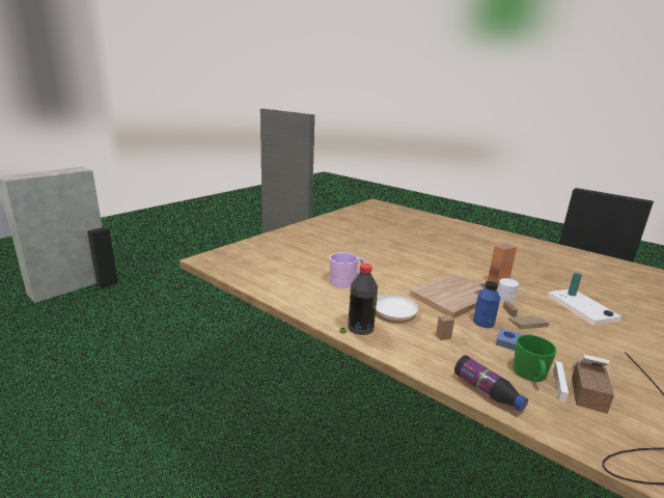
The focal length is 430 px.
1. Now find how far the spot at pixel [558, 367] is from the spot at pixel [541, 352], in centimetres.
about 4.7 cm
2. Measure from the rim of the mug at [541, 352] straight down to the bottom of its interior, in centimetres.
about 6.5 cm
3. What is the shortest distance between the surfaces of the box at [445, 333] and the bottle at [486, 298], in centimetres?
about 10.5 cm
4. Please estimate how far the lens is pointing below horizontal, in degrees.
about 22 degrees
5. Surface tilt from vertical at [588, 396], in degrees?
about 0 degrees
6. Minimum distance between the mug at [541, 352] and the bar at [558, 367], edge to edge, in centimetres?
about 1.5 cm
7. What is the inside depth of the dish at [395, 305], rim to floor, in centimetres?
about 1.9 cm
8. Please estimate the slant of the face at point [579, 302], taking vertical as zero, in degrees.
about 90 degrees
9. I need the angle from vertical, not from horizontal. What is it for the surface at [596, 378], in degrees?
about 90 degrees
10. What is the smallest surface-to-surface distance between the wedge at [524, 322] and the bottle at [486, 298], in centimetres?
about 5.1 cm
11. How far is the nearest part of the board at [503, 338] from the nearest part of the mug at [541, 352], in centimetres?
about 3.5 cm
